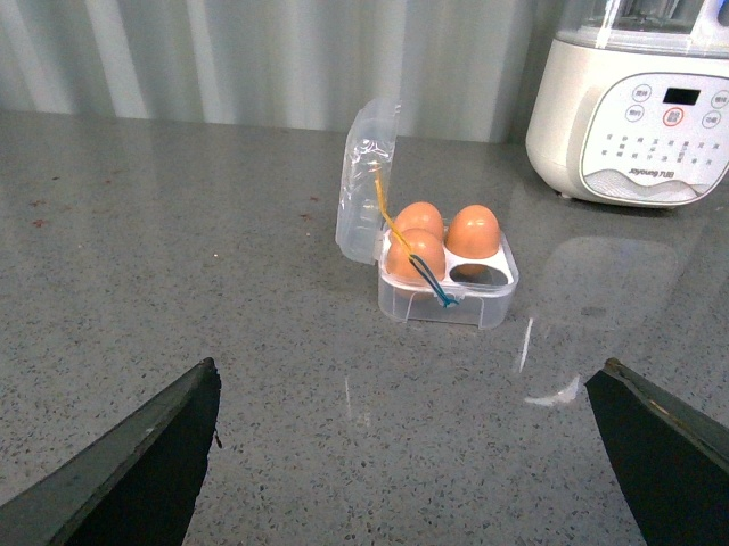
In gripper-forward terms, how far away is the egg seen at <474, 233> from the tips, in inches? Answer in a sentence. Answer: Along the tool axis, the egg seen at <474, 233> sits beyond the tool tip by 9.5 in.
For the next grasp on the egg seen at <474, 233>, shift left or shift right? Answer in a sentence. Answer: To line up with the egg seen at <474, 233>, the gripper must shift right.
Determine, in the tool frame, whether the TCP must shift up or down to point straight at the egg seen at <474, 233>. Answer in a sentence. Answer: To aim directly at the egg seen at <474, 233>, the end effector must shift, in its own frame, down.
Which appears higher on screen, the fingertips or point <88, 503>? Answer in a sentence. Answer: In the photo, the fingertips appear higher than point <88, 503>.
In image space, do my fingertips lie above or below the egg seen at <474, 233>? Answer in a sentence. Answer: The fingertips appear below the egg seen at <474, 233> in the picture.
